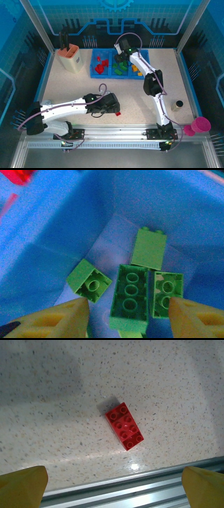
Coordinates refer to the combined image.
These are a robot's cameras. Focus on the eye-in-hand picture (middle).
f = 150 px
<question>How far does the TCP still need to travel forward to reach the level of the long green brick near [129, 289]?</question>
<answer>46 mm or so.</answer>
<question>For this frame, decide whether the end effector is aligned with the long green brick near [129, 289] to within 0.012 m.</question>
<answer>no</answer>
